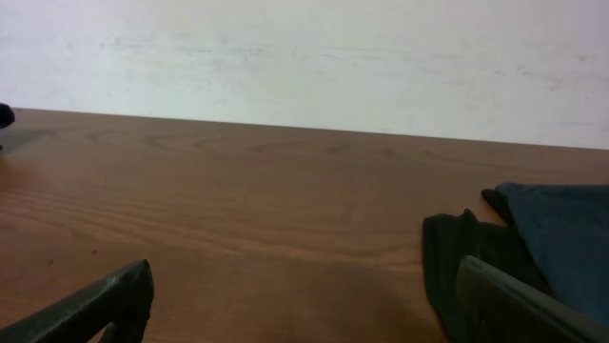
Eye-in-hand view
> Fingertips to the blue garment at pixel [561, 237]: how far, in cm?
About 37.3 centimeters.
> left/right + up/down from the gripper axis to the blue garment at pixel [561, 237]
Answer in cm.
Move the gripper 28.3 centimeters right and 13.4 centimeters down.
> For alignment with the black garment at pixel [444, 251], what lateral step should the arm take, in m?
It comes to 0.152 meters right.
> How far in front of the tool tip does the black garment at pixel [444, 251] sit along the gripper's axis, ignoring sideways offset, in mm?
Roughly 193 millimeters ahead of the tips.
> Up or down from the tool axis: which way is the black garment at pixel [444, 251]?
Move down.
